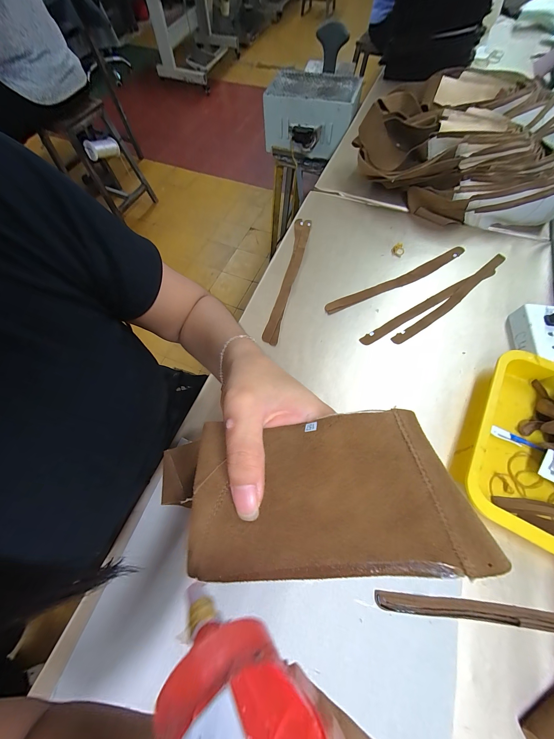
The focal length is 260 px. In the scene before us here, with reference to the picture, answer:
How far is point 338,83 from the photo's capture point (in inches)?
34.16

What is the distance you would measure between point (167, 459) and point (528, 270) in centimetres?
72.8

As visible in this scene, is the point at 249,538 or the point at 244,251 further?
the point at 244,251

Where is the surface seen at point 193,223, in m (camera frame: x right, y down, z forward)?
(-0.536, -0.940, 1.652)

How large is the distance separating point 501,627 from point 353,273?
54.6 centimetres

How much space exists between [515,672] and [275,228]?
4.755 feet

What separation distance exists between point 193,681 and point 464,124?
2.871 ft

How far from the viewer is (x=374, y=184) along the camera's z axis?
1.968 ft

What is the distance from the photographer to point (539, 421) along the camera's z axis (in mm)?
372

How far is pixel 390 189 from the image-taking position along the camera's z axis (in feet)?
1.958

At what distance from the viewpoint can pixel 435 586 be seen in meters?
0.310

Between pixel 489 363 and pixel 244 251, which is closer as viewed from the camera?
pixel 489 363

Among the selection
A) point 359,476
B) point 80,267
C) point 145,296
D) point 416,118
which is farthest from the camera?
point 416,118

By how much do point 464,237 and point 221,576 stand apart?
70.4 centimetres

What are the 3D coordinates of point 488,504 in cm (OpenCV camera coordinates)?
(26.0, 16.6, 31.5)

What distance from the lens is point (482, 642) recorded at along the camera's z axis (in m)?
0.290

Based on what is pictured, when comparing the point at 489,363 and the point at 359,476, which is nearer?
the point at 359,476

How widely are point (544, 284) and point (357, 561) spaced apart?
2.111 feet

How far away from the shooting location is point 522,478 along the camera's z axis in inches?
13.88

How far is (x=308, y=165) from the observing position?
956 mm

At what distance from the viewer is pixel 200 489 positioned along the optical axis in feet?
0.487

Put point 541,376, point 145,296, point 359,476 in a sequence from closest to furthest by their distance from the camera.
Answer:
1. point 359,476
2. point 145,296
3. point 541,376

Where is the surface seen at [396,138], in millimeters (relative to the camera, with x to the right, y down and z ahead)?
(273, -528, 587)
